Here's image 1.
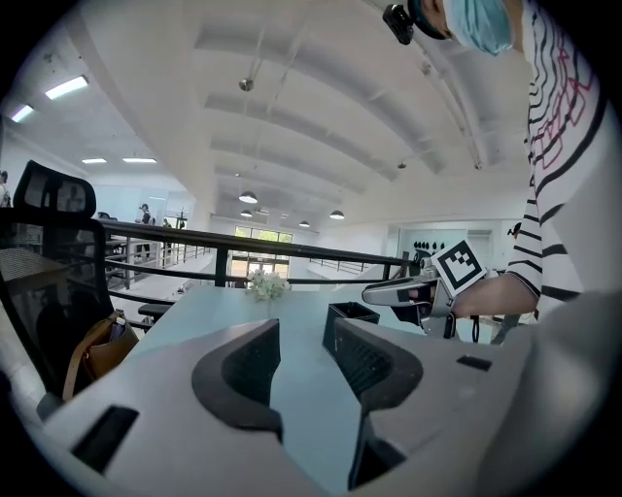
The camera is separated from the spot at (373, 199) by 5.0 meters.
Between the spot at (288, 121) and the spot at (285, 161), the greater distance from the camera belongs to the spot at (285, 161).
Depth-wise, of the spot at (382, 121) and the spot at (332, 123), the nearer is the spot at (382, 121).
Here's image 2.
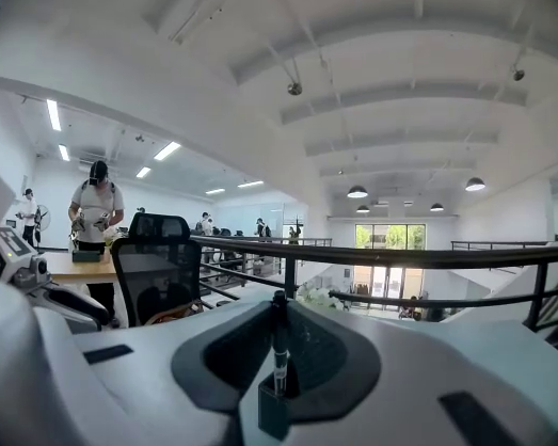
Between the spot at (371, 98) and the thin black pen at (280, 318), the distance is 3.8 meters.
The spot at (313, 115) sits 3.0 meters from the camera.
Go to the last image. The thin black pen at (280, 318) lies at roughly 0.1 meters from the camera.
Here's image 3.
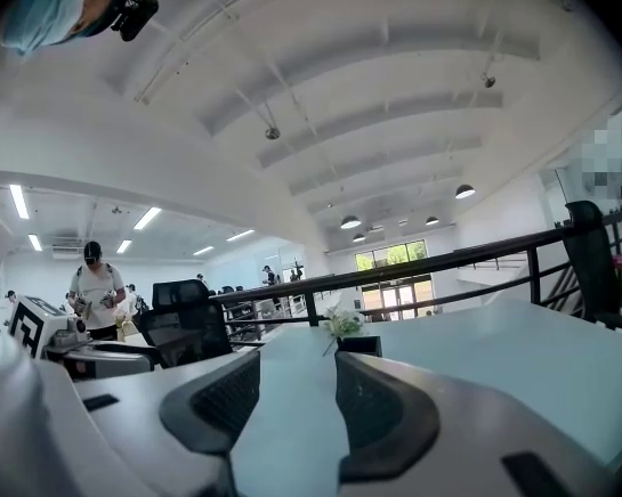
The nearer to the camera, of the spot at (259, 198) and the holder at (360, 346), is the holder at (360, 346).
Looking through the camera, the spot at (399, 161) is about 4.1 meters away.
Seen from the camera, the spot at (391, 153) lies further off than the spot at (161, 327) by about 3.4 meters.
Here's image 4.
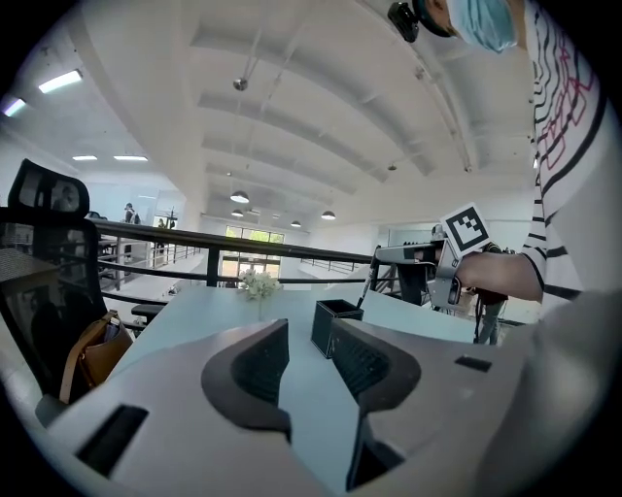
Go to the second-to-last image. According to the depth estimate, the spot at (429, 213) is 5.5 meters from the camera.
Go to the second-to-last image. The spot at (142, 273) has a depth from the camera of 3.7 meters.
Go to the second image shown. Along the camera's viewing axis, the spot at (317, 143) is 4.3 meters out.
